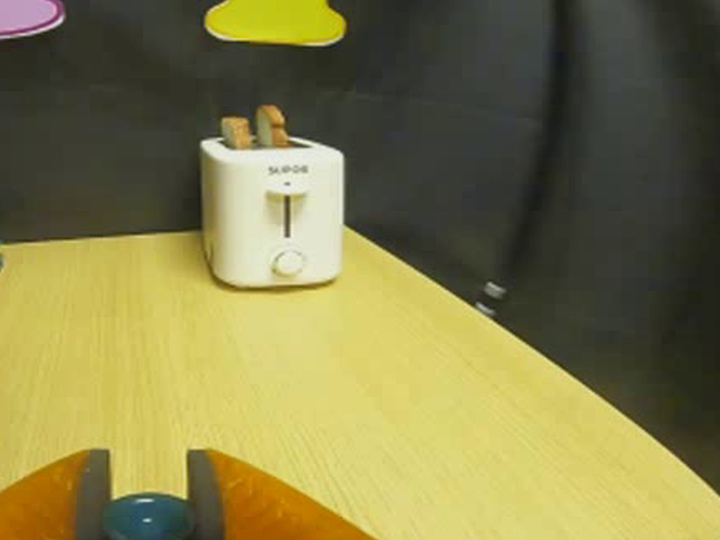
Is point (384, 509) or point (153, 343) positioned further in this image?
point (153, 343)

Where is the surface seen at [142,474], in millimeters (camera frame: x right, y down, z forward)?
(-114, 134, 263)

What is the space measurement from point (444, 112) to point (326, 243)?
31.0 centimetres

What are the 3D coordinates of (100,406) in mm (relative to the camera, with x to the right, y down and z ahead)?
(-168, 107, 316)

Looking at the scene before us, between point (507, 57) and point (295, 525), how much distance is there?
0.746 metres

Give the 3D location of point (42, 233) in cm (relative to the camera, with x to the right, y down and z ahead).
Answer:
(-39.7, -5.4, 58.5)

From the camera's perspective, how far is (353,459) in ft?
1.011

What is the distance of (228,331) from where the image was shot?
0.445 meters

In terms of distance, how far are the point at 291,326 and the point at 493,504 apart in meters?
0.256

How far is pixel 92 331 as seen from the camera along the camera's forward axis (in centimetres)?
41.4

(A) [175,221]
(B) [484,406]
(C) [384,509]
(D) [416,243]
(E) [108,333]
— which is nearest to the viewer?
(C) [384,509]

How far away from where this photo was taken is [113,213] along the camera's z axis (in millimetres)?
622

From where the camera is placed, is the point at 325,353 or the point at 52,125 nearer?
the point at 325,353

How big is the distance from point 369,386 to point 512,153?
0.519 m

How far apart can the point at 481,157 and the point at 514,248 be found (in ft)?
0.579

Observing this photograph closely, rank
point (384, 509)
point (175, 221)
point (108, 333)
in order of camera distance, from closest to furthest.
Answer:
point (384, 509) < point (108, 333) < point (175, 221)

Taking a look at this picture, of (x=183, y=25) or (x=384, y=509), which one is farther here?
(x=183, y=25)

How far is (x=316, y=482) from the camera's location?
283 millimetres

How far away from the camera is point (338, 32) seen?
1.963ft

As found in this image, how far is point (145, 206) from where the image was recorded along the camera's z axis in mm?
638

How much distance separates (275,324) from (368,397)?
13.7 centimetres

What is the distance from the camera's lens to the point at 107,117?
544 mm

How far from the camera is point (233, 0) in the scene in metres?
0.526
